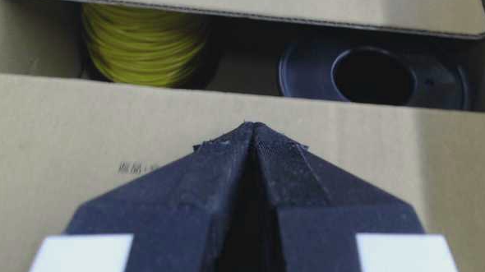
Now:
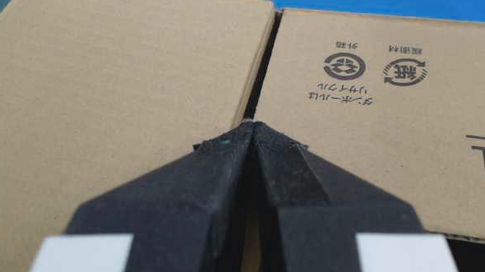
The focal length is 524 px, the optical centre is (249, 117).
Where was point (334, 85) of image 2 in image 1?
out of view
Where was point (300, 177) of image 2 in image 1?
on the gripper
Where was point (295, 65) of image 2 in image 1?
out of view
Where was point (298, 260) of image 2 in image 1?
on the gripper
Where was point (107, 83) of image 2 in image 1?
out of view
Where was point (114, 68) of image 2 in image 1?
out of view
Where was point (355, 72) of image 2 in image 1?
out of view
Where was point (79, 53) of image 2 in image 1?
out of view
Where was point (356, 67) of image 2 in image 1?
out of view
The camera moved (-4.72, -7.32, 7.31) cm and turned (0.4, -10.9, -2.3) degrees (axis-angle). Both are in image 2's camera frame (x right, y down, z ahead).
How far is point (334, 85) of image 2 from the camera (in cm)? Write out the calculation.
Match in image 1: out of view, so can't triangulate
Depth by eye ≈ 16.7 cm
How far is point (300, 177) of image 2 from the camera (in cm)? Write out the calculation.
Match in image 1: it moves with the camera, so can't triangulate
Depth by eye ≈ 9.4 cm
